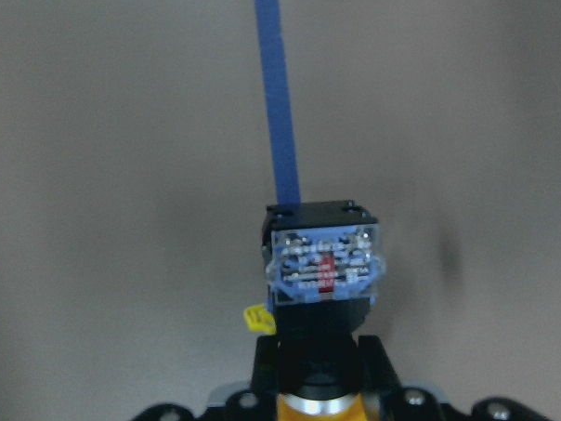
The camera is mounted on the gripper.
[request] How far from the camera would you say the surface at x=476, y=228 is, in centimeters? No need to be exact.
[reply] Somewhere near 16 centimeters.
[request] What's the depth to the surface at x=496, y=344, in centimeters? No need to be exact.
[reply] The depth is 17 centimeters.
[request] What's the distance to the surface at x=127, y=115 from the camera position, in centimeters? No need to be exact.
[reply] Estimated at 18 centimeters.
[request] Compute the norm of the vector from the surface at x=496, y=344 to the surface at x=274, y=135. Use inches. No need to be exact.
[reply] 5 inches
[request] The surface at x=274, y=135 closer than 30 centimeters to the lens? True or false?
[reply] true
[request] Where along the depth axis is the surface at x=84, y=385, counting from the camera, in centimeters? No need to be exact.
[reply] Roughly 19 centimeters from the viewpoint.
